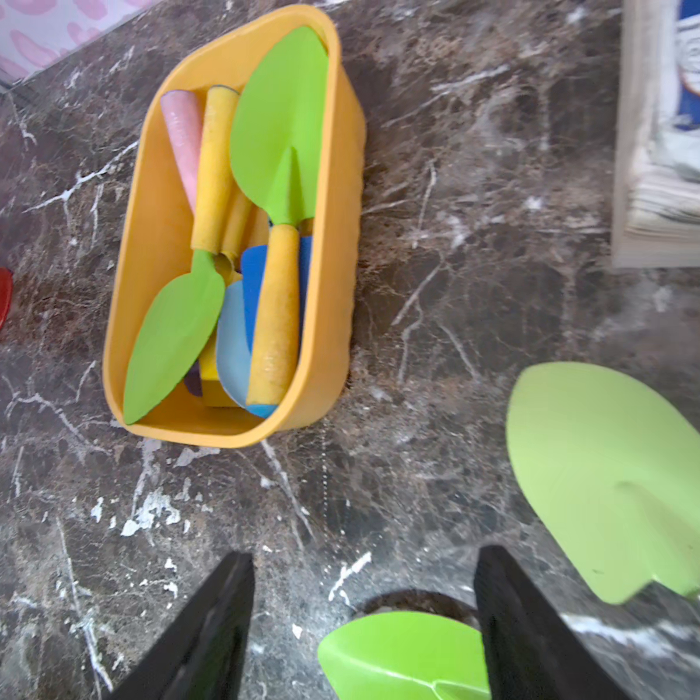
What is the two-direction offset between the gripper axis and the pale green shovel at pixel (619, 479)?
4.6 inches right, 1.5 inches down.
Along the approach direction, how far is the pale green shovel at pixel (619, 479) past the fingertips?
About 2.8 inches.
